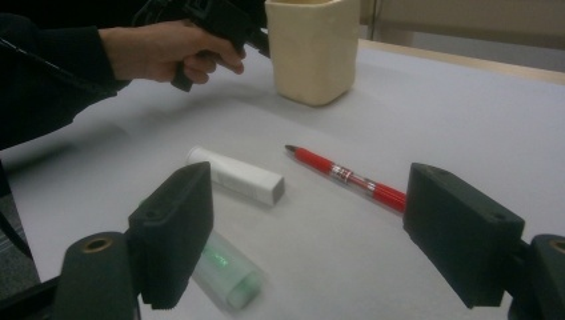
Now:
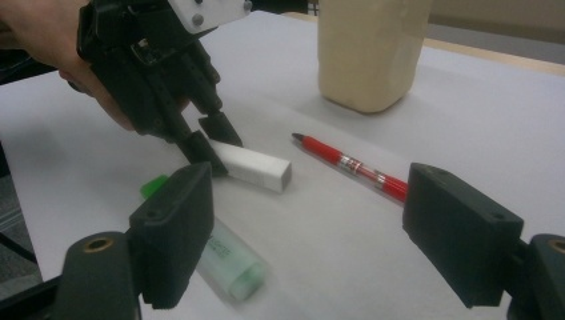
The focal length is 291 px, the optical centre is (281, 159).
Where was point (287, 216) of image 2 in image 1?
[281, 225]
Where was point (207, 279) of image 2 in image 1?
[204, 288]
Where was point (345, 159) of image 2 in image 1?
[336, 168]
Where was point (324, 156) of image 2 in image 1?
[316, 166]
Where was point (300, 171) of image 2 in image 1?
[291, 182]
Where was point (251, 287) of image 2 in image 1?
[248, 295]
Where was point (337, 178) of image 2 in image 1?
[329, 187]
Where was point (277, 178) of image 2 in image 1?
[269, 191]
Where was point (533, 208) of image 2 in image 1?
[516, 211]
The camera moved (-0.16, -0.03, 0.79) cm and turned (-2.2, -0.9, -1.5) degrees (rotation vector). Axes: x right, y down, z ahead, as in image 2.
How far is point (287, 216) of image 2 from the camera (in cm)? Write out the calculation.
Same point in image 1: (281, 225)
Lens distortion: small
Without the rotation = (281, 225) rotated by (2.2, 0.9, 1.5) degrees = (284, 213)
Parallax in x = 284 - 287 = -3 px, too small to triangulate
Depth by eye ~ 20.7 cm
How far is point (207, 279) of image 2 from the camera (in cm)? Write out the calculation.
Same point in image 1: (204, 288)
Lens distortion: small
Without the rotation = (204, 288) rotated by (2.2, 0.9, 1.5) degrees = (207, 272)
Parallax in y = 272 - 279 = -7 px, too small to triangulate
Depth by eye ~ 17.4 cm
